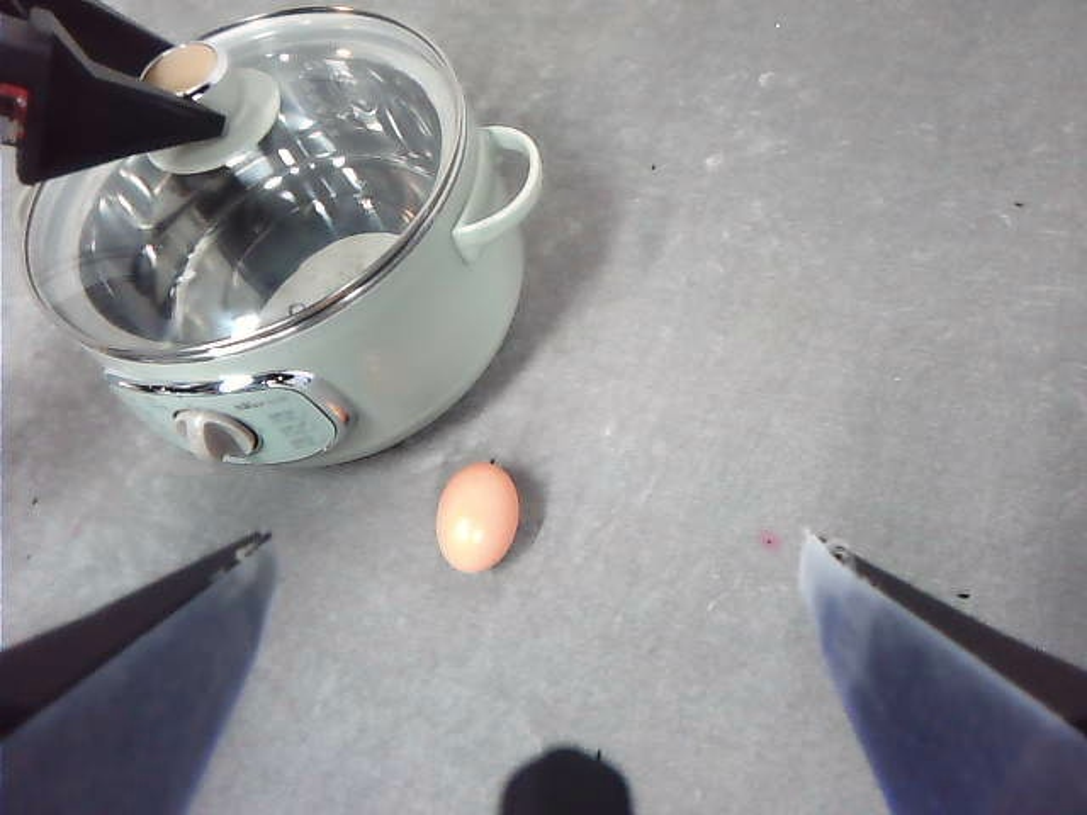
I'd like to know the width of the egg. Use cm. Just the number. 4
Width of the pot please. Use cm. Just the number. 23
Of the pot and the lid, which is a longer way from the camera? lid
